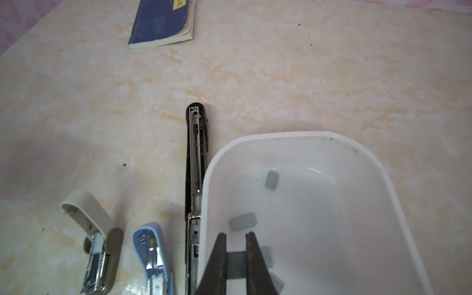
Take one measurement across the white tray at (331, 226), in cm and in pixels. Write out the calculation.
Physical size: about 16.1 cm
Edge pixels: (201, 213), (403, 213)
Apparent size = 403 - 201 = 202 px
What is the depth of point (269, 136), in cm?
16.4
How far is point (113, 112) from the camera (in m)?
0.28
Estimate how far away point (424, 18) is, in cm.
30.1
